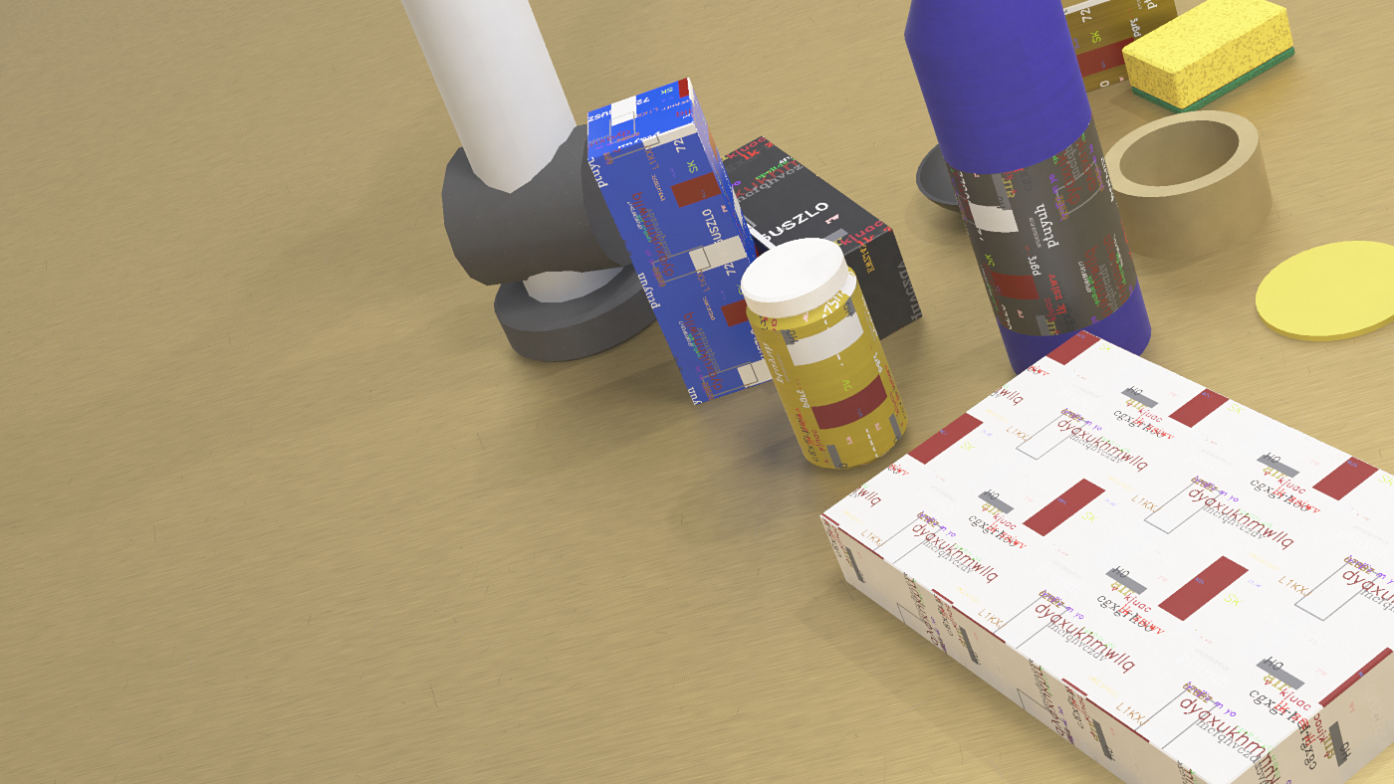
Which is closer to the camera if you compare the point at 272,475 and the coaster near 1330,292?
coaster near 1330,292
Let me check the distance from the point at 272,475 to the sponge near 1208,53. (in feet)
2.4
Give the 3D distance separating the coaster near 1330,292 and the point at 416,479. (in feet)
2.0
